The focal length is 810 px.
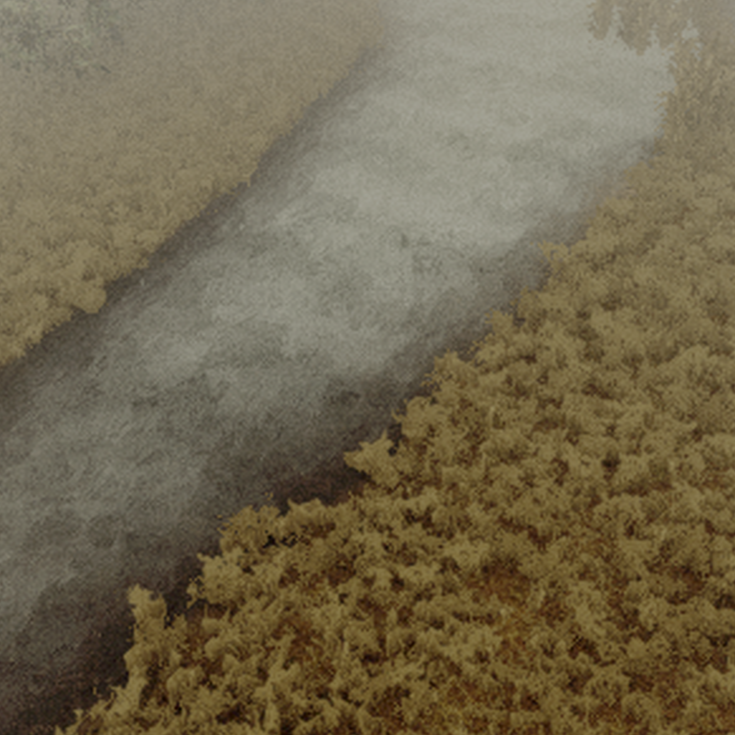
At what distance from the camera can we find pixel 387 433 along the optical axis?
13170mm

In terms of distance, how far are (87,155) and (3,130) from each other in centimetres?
334

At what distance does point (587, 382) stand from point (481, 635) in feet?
15.9

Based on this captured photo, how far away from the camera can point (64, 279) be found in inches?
651

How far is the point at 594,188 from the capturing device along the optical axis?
60.7 ft

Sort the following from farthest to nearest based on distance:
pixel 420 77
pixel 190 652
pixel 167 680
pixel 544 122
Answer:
pixel 420 77 > pixel 544 122 > pixel 190 652 > pixel 167 680

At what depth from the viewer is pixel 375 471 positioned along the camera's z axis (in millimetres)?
12398

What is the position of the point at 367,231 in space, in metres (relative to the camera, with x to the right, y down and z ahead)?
(-0.02, -3.18, 17.99)

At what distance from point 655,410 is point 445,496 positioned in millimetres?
3722

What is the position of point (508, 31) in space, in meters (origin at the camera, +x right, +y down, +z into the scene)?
(4.98, -11.96, 27.31)

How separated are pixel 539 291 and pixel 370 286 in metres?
3.34

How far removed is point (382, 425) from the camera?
13.3 metres

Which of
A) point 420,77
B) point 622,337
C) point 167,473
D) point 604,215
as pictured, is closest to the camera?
point 167,473

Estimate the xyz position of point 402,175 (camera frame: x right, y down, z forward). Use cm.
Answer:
(87, -492, 1986)

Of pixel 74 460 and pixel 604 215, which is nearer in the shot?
pixel 74 460

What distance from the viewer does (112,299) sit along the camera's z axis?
16.5 metres

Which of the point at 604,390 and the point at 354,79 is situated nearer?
the point at 604,390

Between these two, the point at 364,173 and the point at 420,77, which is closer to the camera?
the point at 364,173

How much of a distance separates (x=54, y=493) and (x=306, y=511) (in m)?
4.18

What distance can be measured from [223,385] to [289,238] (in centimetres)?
484

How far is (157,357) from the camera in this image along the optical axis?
15.1 metres

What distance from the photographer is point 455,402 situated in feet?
43.6

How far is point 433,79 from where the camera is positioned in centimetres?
2442
